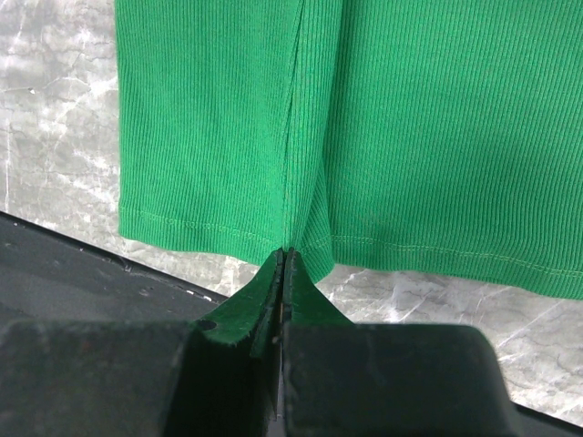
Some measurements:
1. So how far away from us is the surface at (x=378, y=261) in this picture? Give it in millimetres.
173 millimetres.
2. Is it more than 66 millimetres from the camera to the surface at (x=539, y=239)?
Yes.
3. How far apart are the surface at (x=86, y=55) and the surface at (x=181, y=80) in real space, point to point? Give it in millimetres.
55 millimetres.
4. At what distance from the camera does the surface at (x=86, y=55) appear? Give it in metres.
0.177 metres.
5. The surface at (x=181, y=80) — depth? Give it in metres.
0.167 metres.
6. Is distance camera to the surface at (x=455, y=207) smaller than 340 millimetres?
Yes.
